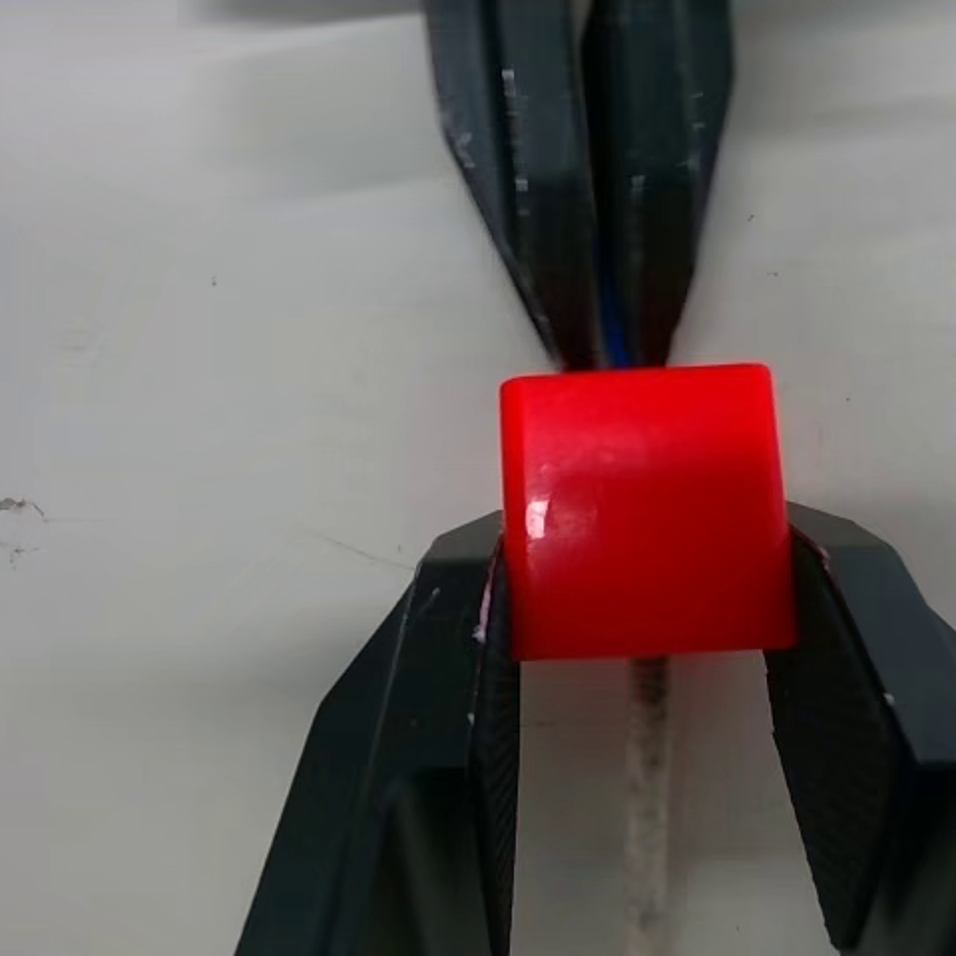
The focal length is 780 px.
<question>Before I do anything, I need to know how wide the red block is. Tell me briefly.</question>
<answer>Maybe 2.9 cm.</answer>
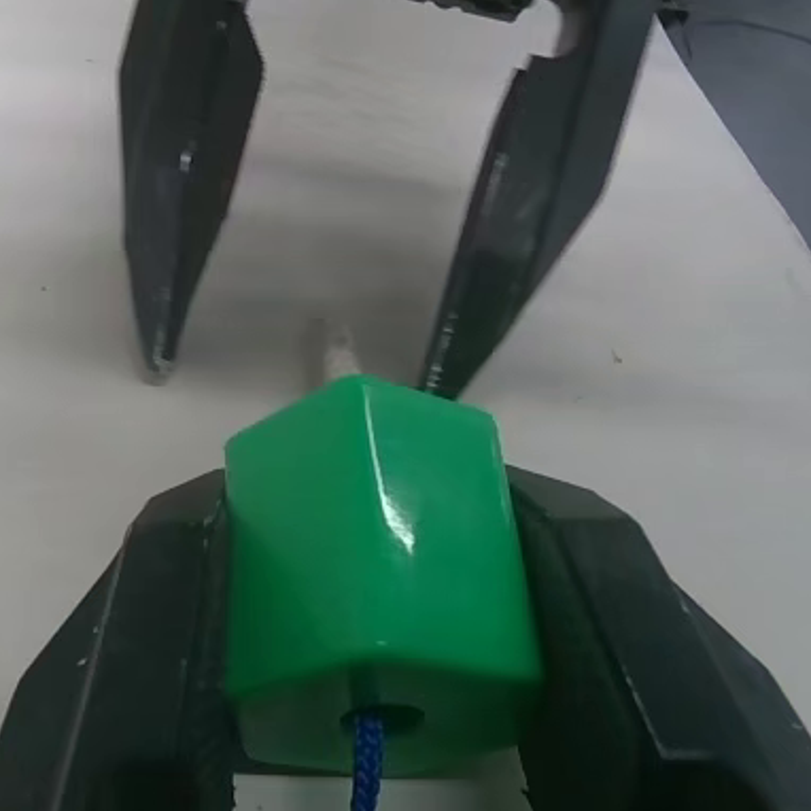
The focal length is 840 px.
<question>Before I do anything, I need to know how wide the green block is. Tell me briefly.</question>
<answer>Maybe 2.6 cm.</answer>
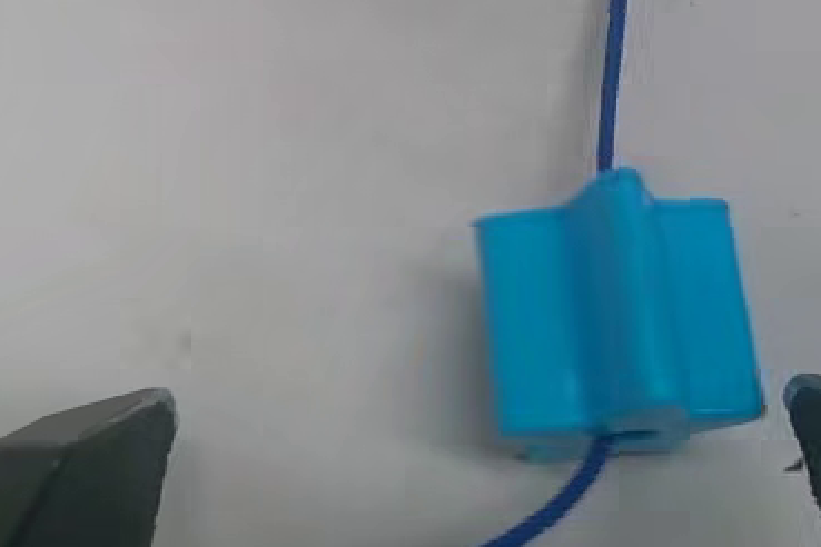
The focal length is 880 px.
<question>Before I do anything, I need to know how wide the light blue block is. Tell me briefly.</question>
<answer>Maybe 3.0 cm.</answer>
